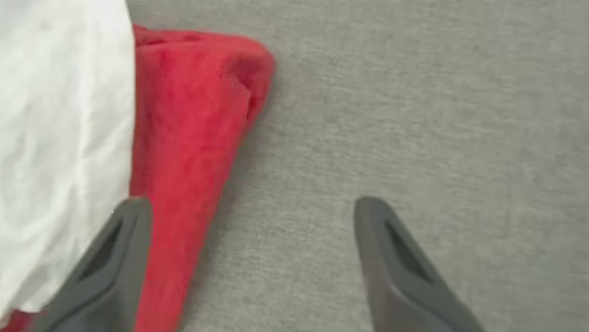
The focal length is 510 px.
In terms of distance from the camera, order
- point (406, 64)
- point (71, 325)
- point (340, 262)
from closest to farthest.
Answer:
point (71, 325), point (340, 262), point (406, 64)

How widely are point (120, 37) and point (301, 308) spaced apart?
11.5cm

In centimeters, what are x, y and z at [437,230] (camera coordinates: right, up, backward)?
(5.2, -2.4, -19.2)

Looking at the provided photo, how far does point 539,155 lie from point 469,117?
30mm

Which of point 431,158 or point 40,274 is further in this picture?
point 431,158

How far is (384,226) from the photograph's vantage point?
98mm

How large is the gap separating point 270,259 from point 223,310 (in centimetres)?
2.5

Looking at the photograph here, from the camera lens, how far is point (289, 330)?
177 millimetres

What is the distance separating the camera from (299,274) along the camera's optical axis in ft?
0.61

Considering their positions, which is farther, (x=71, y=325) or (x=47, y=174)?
(x=47, y=174)

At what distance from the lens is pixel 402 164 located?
20.4cm

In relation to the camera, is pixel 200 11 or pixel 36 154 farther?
pixel 200 11

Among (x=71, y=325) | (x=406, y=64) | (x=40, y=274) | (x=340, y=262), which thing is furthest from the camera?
(x=406, y=64)

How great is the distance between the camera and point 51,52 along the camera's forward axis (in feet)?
0.54

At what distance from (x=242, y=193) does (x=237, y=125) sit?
0.094 feet

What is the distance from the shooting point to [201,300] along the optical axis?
0.18 meters

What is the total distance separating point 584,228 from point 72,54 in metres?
0.19

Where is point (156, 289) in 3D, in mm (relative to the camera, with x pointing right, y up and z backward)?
(-47, -42, -168)

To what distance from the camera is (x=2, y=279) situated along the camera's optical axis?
13.9cm

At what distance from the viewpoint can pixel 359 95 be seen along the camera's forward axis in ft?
0.72

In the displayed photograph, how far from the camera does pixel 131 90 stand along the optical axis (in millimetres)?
164

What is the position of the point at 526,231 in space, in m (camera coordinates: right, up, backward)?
(0.083, -0.024, -0.190)

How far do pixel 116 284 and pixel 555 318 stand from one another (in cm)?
15.4
